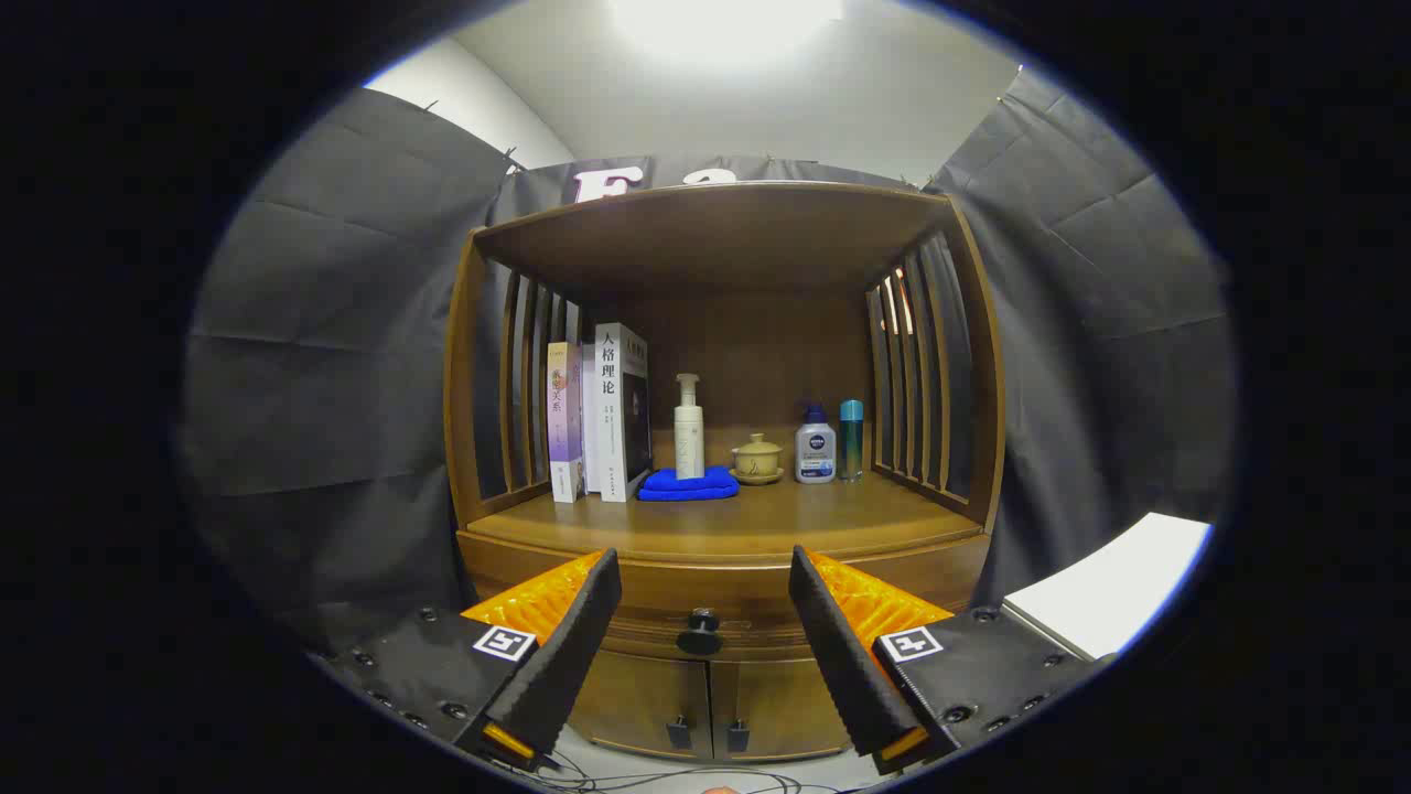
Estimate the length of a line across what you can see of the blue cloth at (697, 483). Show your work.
Real size: about 12.7 cm
Endpoints: (640, 486), (736, 482)
Size in pixels = sqrt((736 - 640)^2 + (486 - 482)^2) = 96 px
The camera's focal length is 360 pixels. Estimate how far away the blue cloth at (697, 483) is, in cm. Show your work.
Distance = focal length * real size / size in pixels = 360 * 12.7 / 96 = 47.6 cm
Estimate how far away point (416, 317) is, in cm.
70.0
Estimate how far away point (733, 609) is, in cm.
26.3
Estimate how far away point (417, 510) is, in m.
0.636
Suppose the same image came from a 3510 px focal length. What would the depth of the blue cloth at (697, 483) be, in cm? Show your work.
Distance = focal length * real size / size in pixels = 3510 * 12.7 / 96 = 464.3 cm
